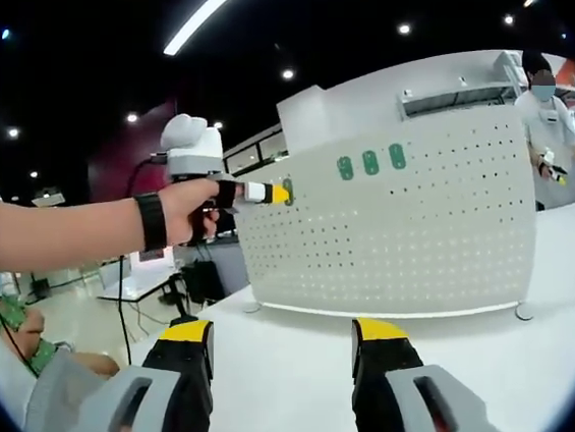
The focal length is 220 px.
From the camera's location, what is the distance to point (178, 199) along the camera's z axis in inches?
8.01

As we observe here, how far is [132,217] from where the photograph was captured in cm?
17.0

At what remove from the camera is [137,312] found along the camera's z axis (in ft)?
8.042

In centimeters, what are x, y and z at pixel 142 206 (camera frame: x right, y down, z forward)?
(-14.2, -1.0, 17.8)

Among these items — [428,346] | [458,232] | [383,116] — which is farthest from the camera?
[383,116]

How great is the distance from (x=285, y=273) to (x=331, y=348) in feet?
0.756

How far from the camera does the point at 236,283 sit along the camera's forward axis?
2.407 meters

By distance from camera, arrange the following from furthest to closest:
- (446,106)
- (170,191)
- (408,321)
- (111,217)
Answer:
(446,106), (408,321), (170,191), (111,217)

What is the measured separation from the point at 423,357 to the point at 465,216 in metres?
0.240

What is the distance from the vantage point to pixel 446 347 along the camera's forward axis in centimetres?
22.7

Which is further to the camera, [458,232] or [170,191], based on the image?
[458,232]

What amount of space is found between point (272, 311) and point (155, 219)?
1.491ft

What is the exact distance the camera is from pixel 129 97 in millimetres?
2122

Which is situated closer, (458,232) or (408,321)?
(458,232)

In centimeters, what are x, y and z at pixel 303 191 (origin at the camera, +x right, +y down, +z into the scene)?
(3.5, -5.3, 45.4)

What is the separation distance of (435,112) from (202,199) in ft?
9.166

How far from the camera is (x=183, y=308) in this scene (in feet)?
2.877

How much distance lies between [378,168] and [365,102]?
2.665 meters

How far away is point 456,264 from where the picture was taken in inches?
11.48

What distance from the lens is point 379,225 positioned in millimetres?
373

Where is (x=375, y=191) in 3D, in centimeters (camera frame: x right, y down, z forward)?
(15.9, -4.6, 36.7)

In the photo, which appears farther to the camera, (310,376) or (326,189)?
(326,189)

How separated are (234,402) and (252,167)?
4312 mm
